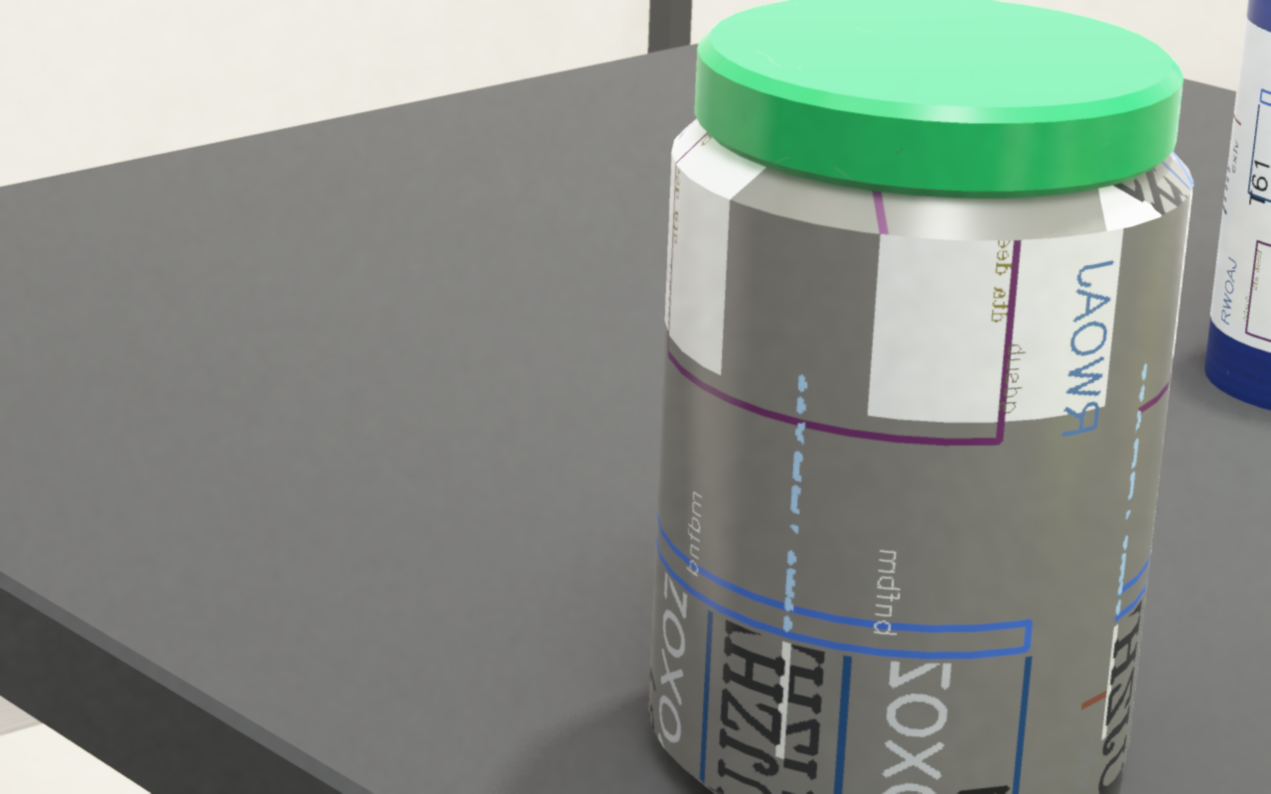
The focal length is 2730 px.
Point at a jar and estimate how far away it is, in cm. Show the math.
Location: (914, 397)
Endpoints: (663, 388), (1166, 410)
Span in the image = √((1166 - 663)² + (410 - 388)²) = 503 px
Physical span ≈ 8.6 cm
Depth = focal length × physical span / span in the image = 2730 × 8.6 / 503 = 46.7 cm
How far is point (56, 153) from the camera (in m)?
3.027
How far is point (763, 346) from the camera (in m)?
0.445
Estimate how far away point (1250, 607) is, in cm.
57.1
